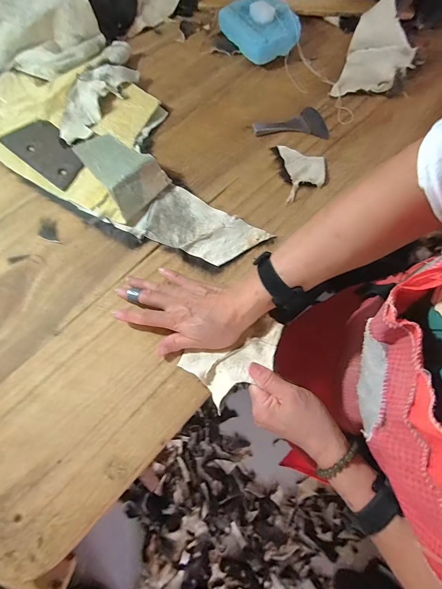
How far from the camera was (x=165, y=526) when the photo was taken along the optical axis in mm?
1097

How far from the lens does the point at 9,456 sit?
349 mm

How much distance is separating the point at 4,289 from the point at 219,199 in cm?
34.6

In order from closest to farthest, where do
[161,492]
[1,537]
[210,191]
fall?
[1,537]
[210,191]
[161,492]

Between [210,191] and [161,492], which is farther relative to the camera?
[161,492]

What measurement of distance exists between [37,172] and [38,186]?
0.027m

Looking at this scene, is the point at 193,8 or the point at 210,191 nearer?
the point at 210,191

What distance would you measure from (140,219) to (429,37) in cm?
78.8

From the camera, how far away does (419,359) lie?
0.214 m

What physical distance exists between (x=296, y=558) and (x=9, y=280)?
1291 millimetres

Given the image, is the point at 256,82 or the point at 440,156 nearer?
the point at 440,156

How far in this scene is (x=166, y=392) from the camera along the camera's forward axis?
37.6 cm

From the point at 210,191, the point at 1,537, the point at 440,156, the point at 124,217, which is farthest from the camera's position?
the point at 210,191

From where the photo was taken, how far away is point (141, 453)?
35.0cm

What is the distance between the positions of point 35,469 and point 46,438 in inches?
1.28

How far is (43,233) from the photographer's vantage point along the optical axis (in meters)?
0.467

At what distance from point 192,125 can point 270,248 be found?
30.7 centimetres

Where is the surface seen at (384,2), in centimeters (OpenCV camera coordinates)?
(34.4, -61.5, 64.2)

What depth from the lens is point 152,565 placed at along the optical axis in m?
1.072

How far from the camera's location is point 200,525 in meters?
1.113

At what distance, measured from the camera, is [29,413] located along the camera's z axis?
1.208 feet

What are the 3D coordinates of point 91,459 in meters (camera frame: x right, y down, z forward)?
(-0.147, 0.188, 0.347)

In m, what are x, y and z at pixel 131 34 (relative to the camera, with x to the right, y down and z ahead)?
(-0.199, -0.580, 0.680)
